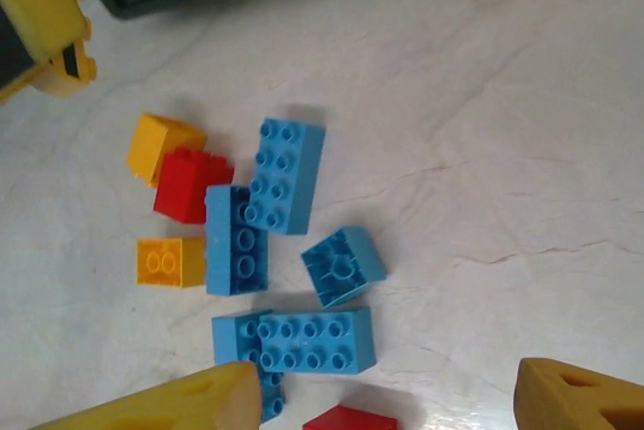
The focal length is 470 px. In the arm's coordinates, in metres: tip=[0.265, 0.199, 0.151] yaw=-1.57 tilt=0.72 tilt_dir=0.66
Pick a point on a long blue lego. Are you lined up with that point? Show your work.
Long blue lego: at (235, 245)
Where the gripper would land if it went straight down: (530, 307)
Error right in the picture ≈ -0.162 m
Error up in the picture ≈ 0.031 m
Picture right, in the arm's axes = (cos(yaw), sin(yaw)) = (cos(-1.57), sin(-1.57)) = (0.001, -1.000)
Picture up, in the arm's axes = (-sin(yaw), cos(yaw)) = (1.000, 0.001)
Move = error right · picture right + error up · picture up = -0.162 · (0.001, -1.000) + 0.031 · (1.000, 0.001) = (0.031, 0.162) m
Goal = tip + move = (0.265, 0.199) + (0.031, 0.162) = (0.296, 0.361) m
Distance to move = √(0.031² + 0.162²) = 0.165 m
Lined up (within 0.02 m)? 0.165 ≥ 0.02, so no
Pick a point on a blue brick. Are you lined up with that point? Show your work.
Blue brick: at (283, 183)
Where the gripper would land if it went straight down: (530, 307)
Error right in the picture ≈ -0.126 m
Error up in the picture ≈ 0.065 m
Picture right, in the arm's axes = (cos(yaw), sin(yaw)) = (cos(-1.57), sin(-1.57)) = (0.001, -1.000)
Picture up, in the arm's axes = (-sin(yaw), cos(yaw)) = (1.000, 0.001)
Move = error right · picture right + error up · picture up = -0.126 · (0.001, -1.000) + 0.065 · (1.000, 0.001) = (0.065, 0.126) m
Goal = tip + move = (0.265, 0.199) + (0.065, 0.126) = (0.330, 0.325) m
Distance to move = √(0.065² + 0.126²) = 0.142 m
Lined up (within 0.02 m)? 0.142 ≥ 0.02, so no
